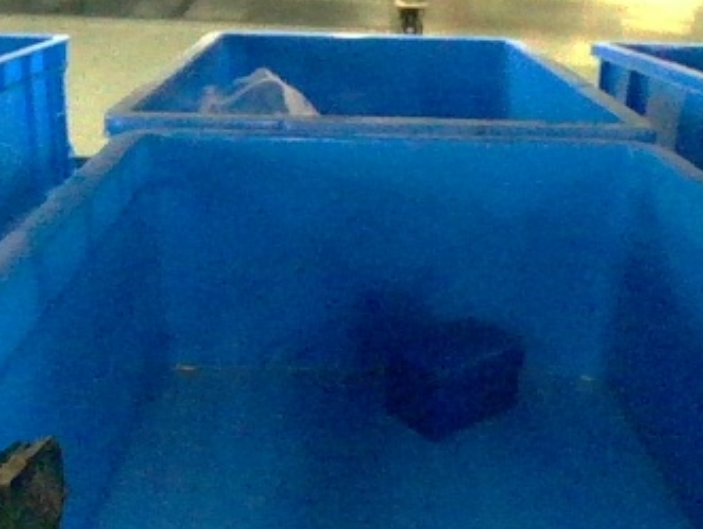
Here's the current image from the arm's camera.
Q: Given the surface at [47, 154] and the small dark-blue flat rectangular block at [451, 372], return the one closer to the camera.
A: The small dark-blue flat rectangular block at [451, 372]
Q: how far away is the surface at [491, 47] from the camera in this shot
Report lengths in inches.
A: 36.9 in
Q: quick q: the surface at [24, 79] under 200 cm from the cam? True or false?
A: True
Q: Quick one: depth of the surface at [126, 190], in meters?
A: 0.461 m
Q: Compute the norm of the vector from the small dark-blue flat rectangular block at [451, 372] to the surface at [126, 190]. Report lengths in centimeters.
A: 20.2 cm
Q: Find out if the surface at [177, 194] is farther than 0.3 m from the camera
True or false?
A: True
